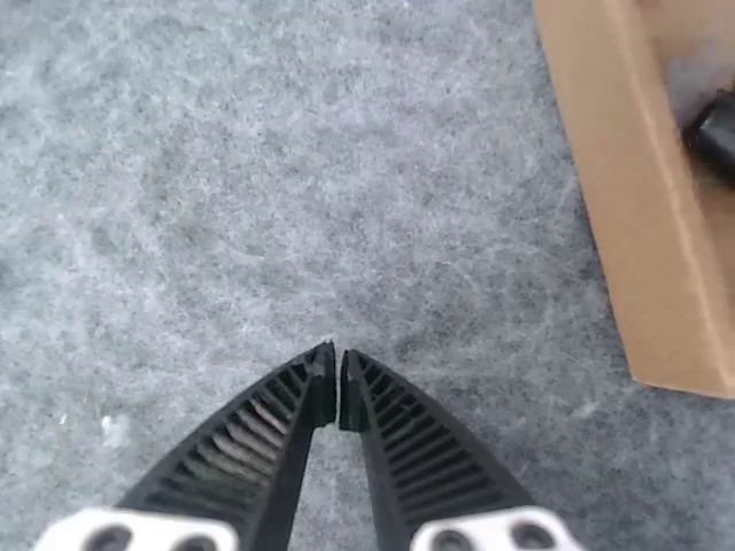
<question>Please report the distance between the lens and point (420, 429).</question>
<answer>Approximately 101 millimetres.</answer>
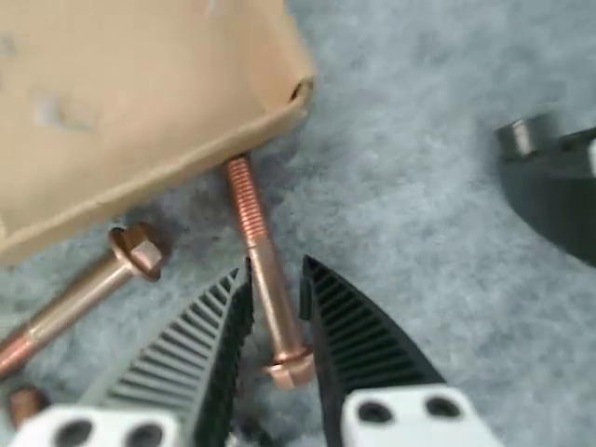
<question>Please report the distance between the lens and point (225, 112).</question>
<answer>Approximately 153 millimetres.</answer>
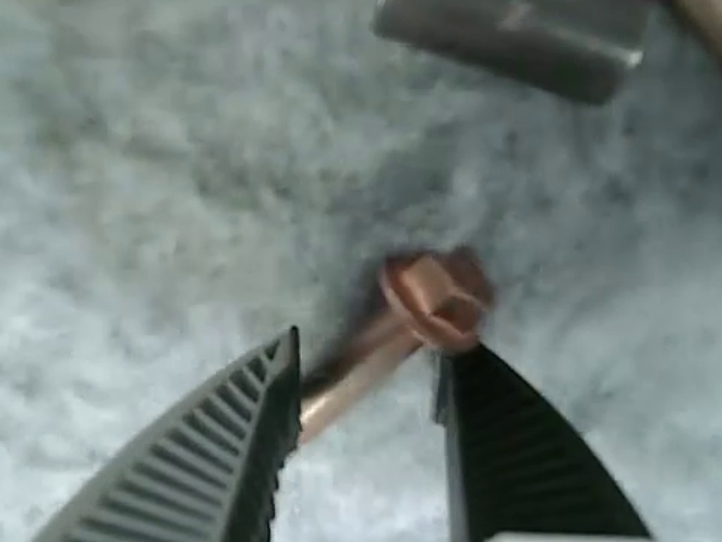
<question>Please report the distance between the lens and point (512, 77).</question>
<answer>Approximately 114 millimetres.</answer>
